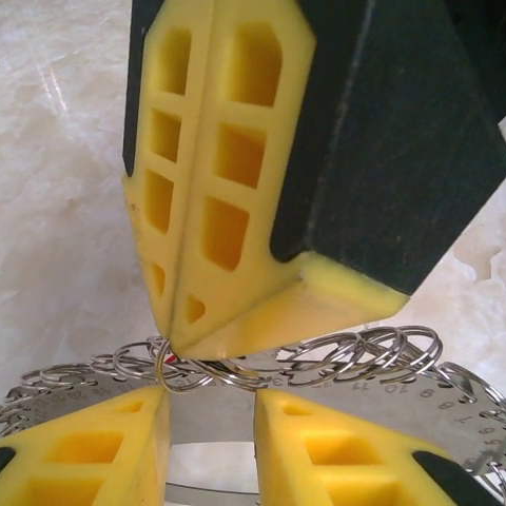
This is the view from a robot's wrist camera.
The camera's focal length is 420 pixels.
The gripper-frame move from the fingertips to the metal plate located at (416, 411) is 0.06 metres to the right, 0.03 metres down and 0.02 metres forward.
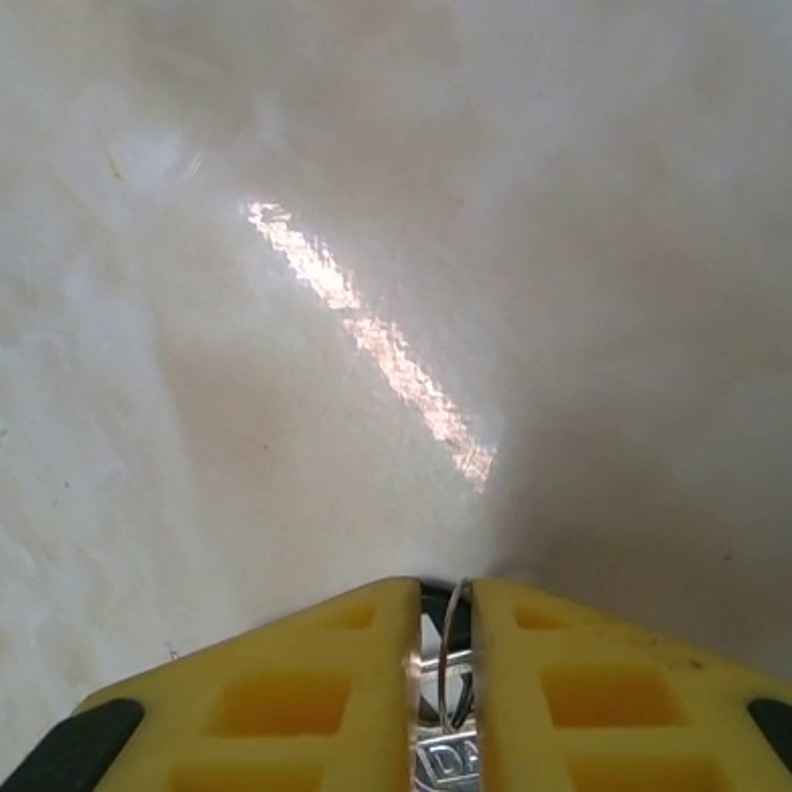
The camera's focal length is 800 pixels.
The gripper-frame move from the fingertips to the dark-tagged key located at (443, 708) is 0.00 metres to the left, 0.02 metres down and 0.00 metres forward.
